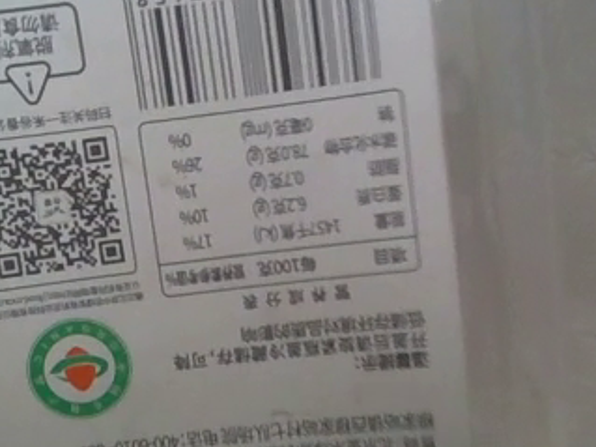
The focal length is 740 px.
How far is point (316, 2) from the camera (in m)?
0.085
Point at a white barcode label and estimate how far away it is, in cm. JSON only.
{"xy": [234, 42], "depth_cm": 8.6}
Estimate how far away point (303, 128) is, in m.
0.087
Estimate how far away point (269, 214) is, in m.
0.089
